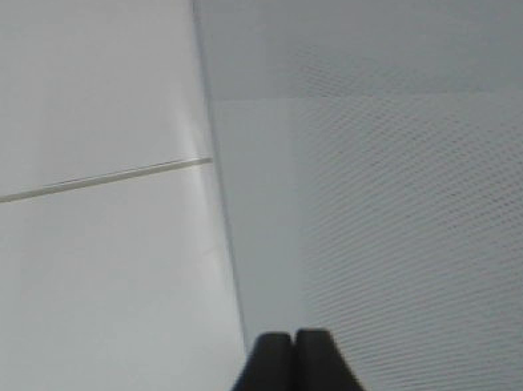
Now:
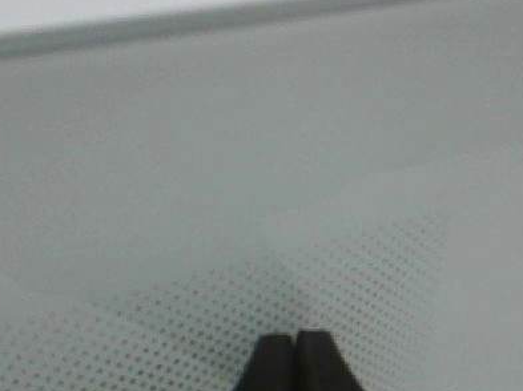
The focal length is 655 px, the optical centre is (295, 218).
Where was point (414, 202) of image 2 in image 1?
out of view
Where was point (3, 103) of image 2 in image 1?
out of view
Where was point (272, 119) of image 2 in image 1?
out of view
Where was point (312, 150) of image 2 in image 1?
out of view
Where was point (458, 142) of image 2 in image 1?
out of view
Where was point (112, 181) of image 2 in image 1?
out of view
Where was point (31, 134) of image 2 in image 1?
out of view
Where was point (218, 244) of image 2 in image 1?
out of view
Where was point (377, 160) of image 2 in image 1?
out of view
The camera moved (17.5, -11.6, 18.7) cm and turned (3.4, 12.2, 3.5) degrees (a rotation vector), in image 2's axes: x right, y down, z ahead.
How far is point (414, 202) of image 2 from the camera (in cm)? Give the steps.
Same point in image 1: out of view, so can't triangulate
Estimated depth ≈ 13.0 cm
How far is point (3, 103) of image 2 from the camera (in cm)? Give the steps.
Same point in image 1: out of view, so can't triangulate
Estimated depth ≈ 9.0 cm
